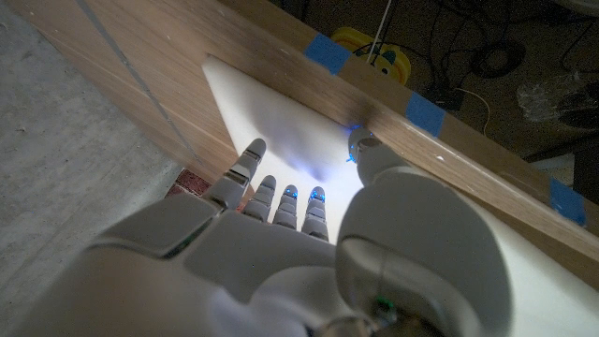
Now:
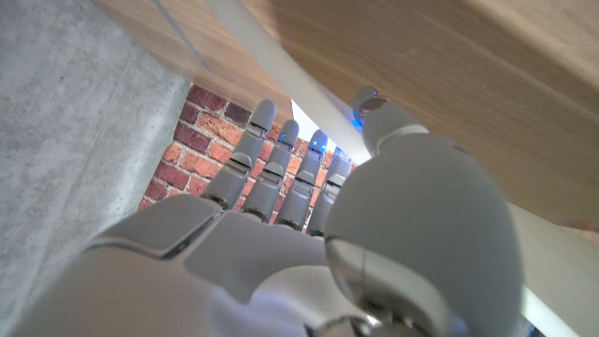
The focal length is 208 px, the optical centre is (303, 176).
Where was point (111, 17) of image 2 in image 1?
[130, 118]
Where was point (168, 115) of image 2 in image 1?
[154, 193]
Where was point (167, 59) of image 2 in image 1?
[167, 150]
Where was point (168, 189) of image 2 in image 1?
hidden
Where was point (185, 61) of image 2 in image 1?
[184, 155]
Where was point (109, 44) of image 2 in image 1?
[120, 136]
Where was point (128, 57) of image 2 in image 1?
[133, 145]
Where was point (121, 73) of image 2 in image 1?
[121, 157]
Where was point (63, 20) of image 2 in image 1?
[89, 119]
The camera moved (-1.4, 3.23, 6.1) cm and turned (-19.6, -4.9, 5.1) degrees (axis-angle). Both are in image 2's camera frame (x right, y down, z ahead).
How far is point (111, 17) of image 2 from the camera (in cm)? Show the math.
Same point in image 1: (130, 118)
Lens distortion: small, but non-square pixels can throw off triangulation
Estimated depth ~ 42.9 cm
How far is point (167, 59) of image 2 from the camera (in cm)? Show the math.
Same point in image 1: (167, 150)
Lens distortion: small, but non-square pixels can throw off triangulation
Estimated depth ~ 55.4 cm
